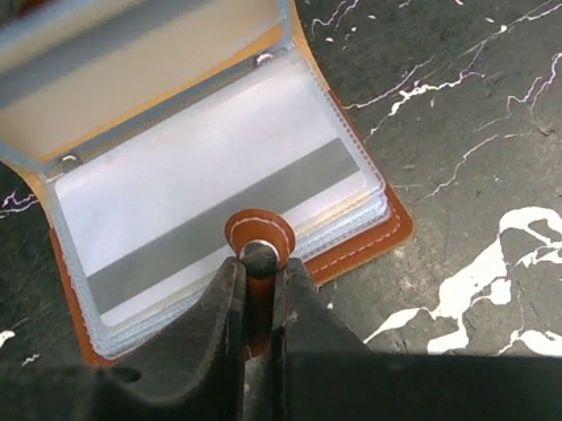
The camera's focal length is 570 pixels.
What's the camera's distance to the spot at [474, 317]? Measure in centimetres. 17.8 centimetres
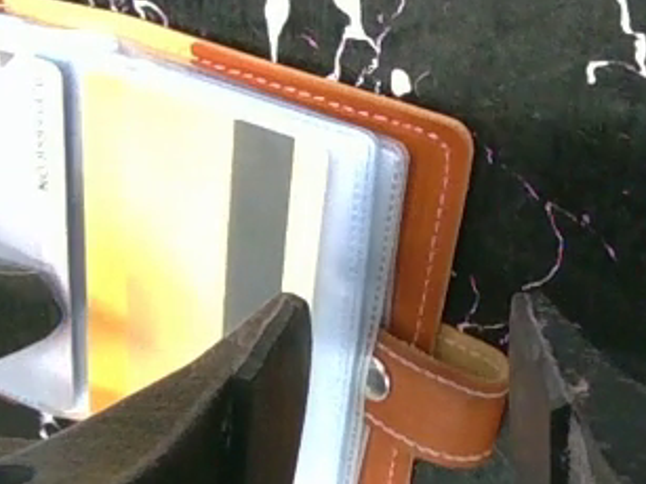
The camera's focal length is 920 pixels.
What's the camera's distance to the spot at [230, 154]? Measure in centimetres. 17.5 centimetres
